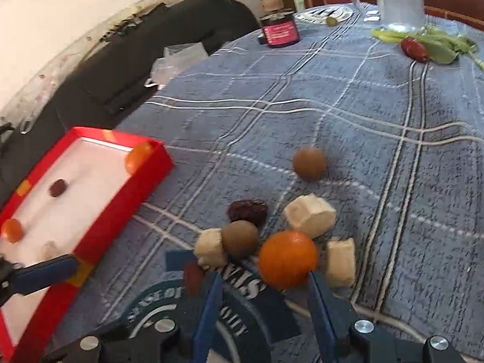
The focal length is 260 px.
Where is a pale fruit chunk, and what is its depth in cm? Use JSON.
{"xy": [308, 213], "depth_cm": 13.3}
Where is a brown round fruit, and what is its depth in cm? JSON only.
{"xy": [308, 162], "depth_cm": 16.5}
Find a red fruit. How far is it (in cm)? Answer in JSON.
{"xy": [411, 48], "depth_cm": 23.3}
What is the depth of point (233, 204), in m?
0.163
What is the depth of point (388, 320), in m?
0.109
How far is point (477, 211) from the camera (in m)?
0.119
